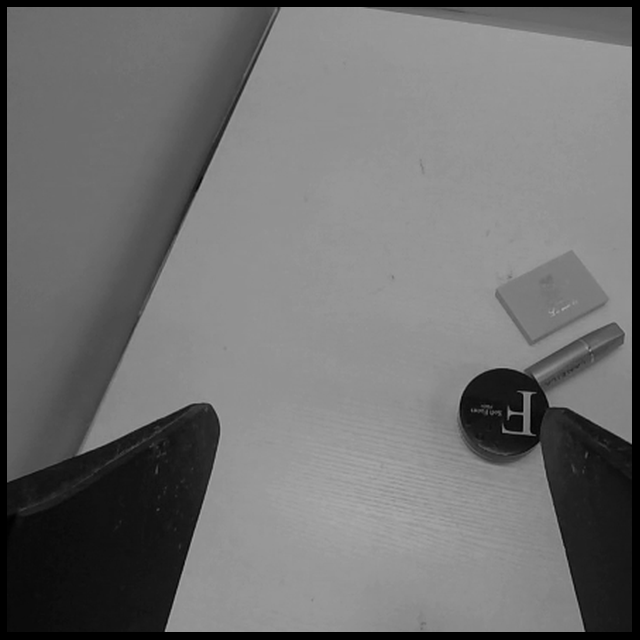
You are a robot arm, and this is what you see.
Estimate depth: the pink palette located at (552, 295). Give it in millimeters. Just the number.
435
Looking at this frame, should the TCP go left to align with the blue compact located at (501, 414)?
no
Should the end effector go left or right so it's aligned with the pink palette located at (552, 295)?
right
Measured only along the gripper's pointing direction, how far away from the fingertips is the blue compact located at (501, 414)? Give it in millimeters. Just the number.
130
